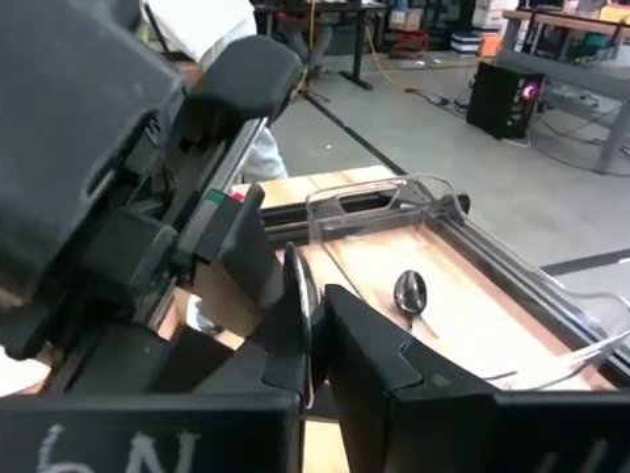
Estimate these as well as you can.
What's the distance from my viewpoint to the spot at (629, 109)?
2728 mm

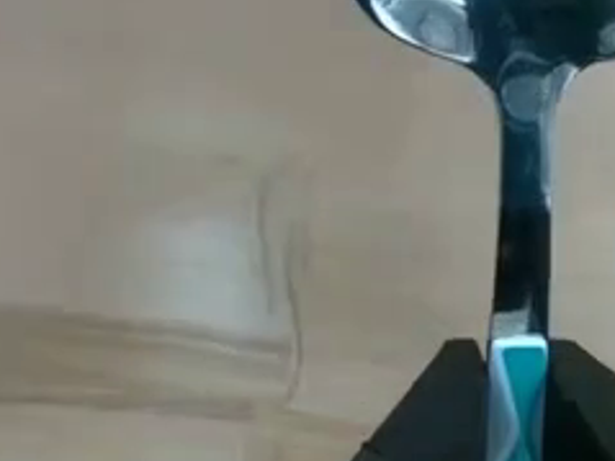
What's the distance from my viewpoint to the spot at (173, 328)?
140 mm

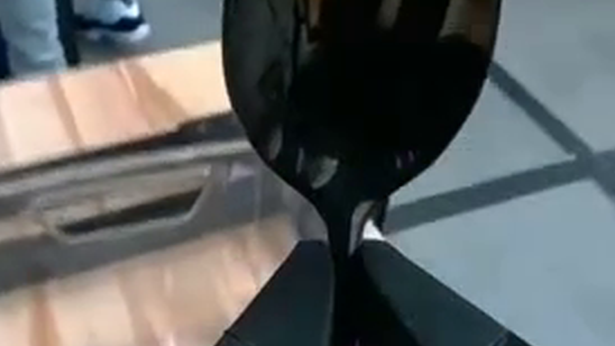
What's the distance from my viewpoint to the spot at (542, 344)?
1411 mm

